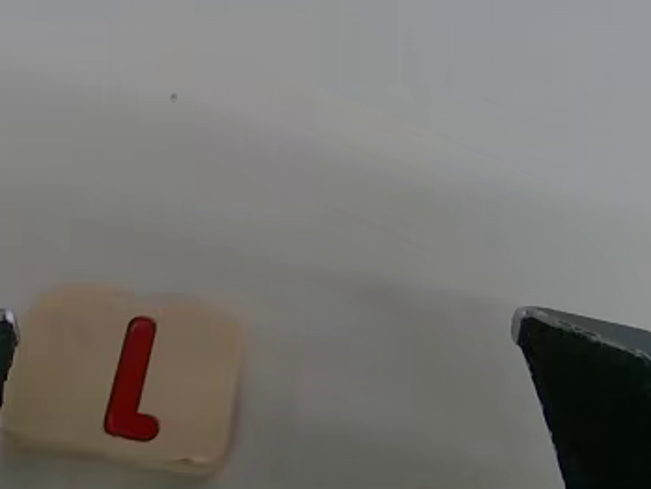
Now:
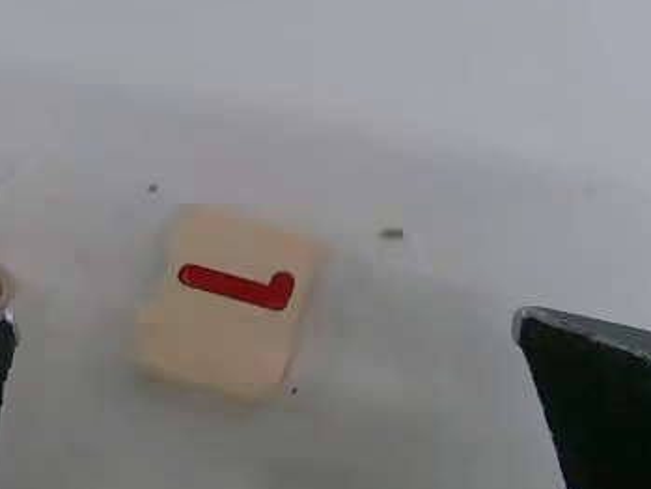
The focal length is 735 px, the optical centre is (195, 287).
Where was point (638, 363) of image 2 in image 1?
on the gripper
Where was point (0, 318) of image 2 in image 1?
on the gripper
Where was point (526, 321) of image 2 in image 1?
on the gripper
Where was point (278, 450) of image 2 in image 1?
out of view
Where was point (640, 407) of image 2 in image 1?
on the gripper
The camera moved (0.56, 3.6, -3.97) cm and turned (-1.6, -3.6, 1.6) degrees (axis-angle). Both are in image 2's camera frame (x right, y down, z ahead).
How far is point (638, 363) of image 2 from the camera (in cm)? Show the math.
Match in image 1: it moves with the camera, so can't triangulate
Depth ≈ 7.5 cm
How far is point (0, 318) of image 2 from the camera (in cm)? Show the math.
Match in image 1: it moves with the camera, so can't triangulate
Depth ≈ 10.0 cm
